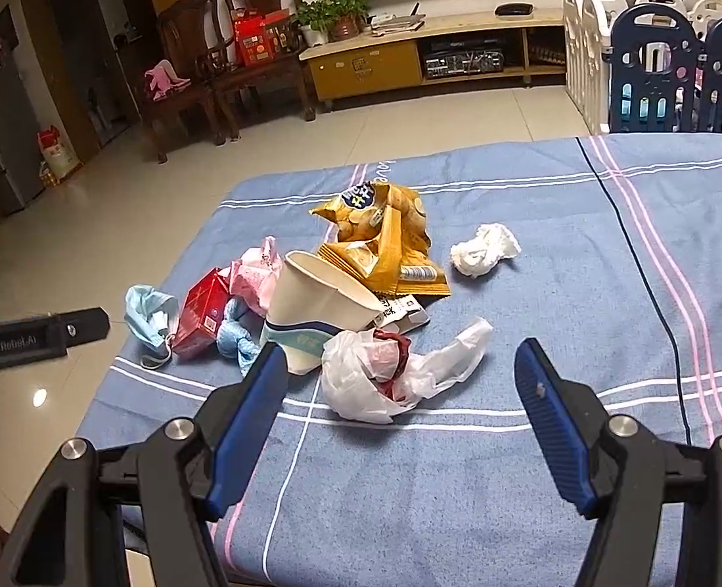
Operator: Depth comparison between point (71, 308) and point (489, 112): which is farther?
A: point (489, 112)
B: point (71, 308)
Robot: A
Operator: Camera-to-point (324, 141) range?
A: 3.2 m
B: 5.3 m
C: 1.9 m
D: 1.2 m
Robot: C
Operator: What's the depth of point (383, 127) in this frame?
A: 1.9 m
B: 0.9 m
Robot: A
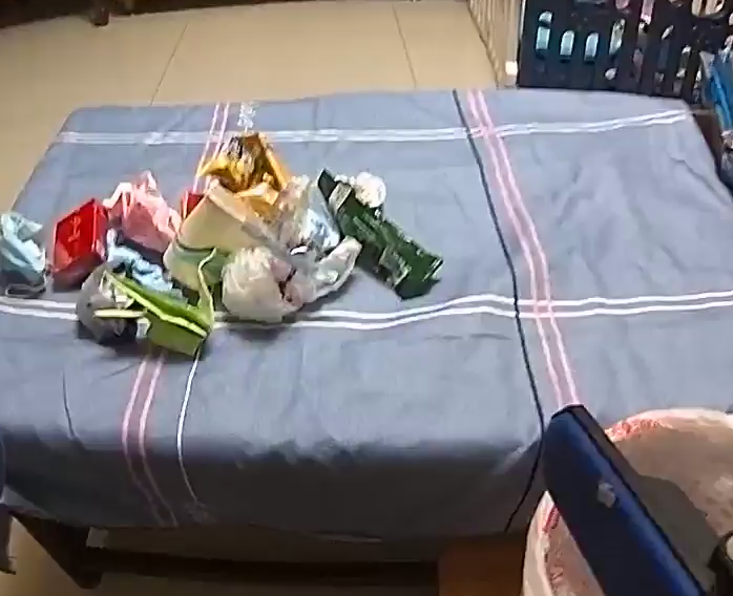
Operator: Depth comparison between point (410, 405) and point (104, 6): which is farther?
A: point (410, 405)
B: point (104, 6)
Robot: B
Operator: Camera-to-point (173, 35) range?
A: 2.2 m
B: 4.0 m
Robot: A
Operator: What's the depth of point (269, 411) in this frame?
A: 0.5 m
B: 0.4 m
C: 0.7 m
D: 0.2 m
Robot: A
